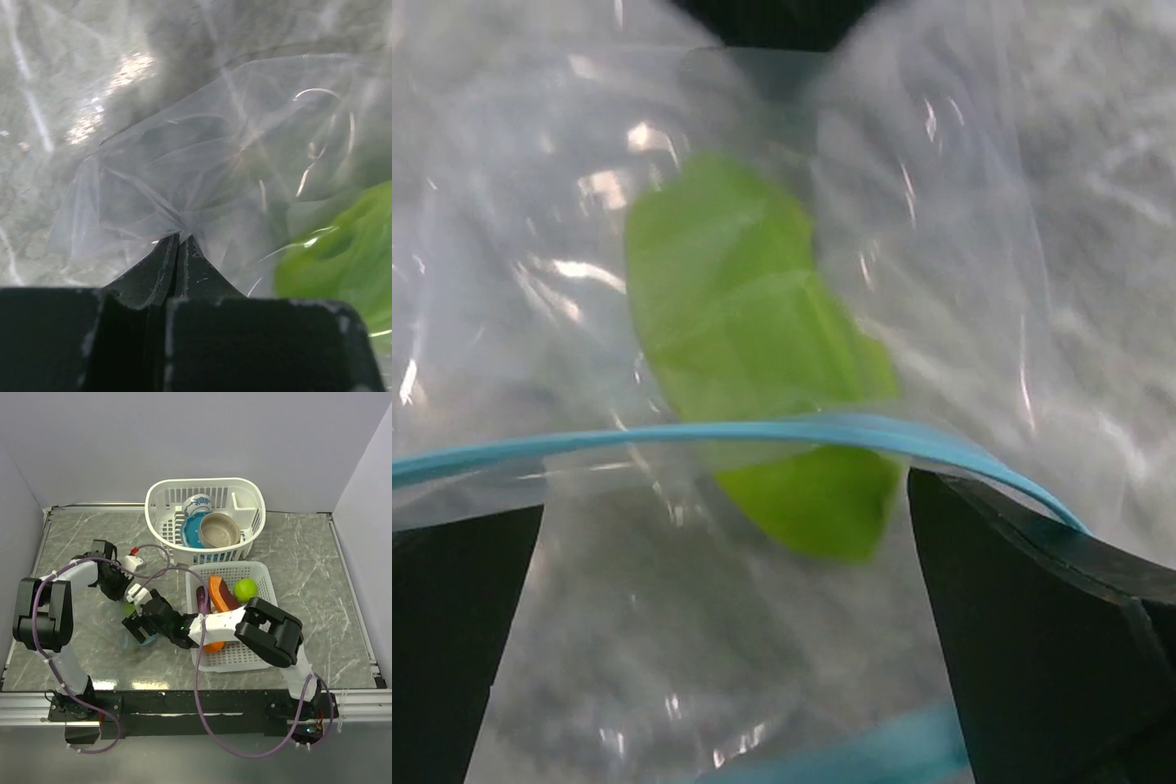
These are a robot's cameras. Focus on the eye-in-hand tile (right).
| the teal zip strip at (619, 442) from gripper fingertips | 3.9 cm |
